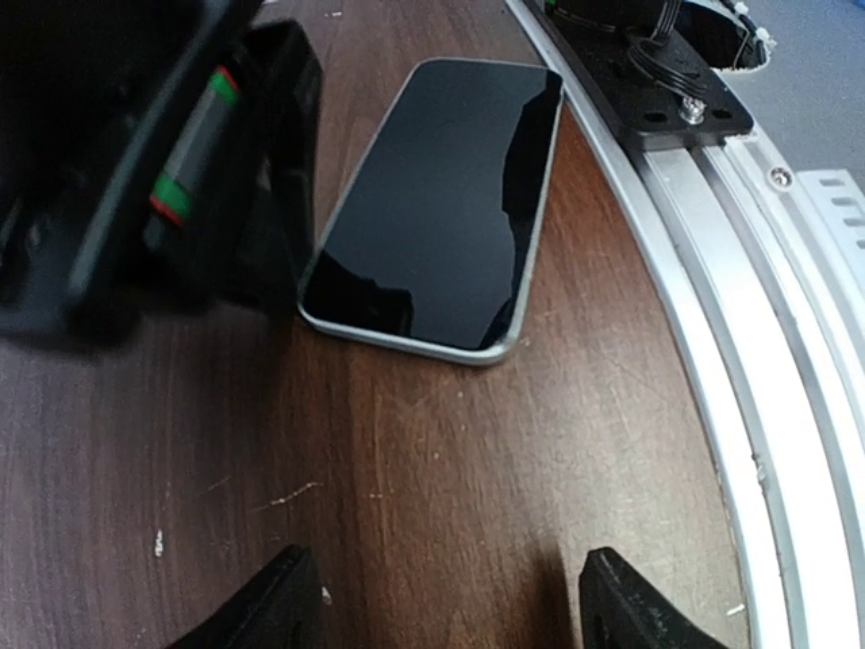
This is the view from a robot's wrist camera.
For alignment with the phone at [422, 264], how should the TCP move across and up or down in its own frame (cm)? Return JSON. Count right and up as positive. Answer: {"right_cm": -0.9, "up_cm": 4.8}
How far is the phone at [422, 264] in front of your fingers, counting only the direction they point (cm)? Return JSON. Answer: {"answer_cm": 8.1}
